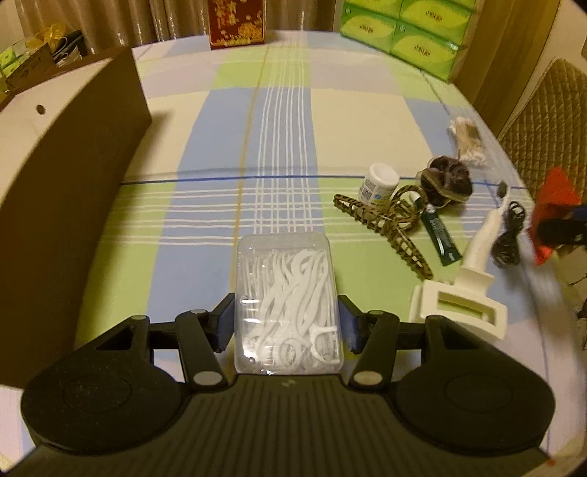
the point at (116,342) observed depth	72 mm
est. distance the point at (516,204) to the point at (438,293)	190 mm
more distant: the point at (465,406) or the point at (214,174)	The point at (214,174)
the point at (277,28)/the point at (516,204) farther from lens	The point at (277,28)
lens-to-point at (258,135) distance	293 mm
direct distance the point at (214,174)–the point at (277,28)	1333 mm
